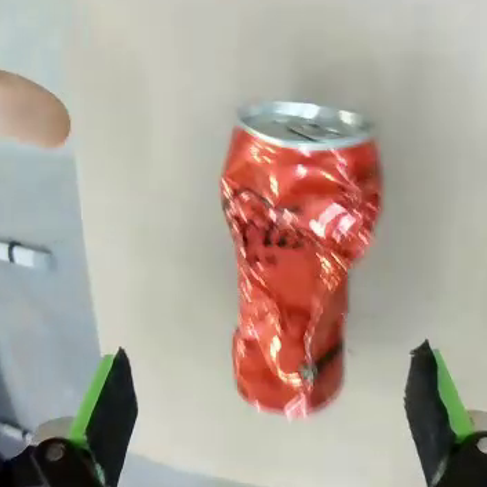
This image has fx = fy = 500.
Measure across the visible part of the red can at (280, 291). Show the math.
Actual size ≈ 12.6 cm
Endpoints: (257, 408), (318, 106)
Size in pixels = √((318 − 257)² + (408 − 106)²) = 308 px
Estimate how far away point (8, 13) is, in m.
1.173
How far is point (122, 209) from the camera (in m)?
0.237
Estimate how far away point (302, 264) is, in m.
0.174
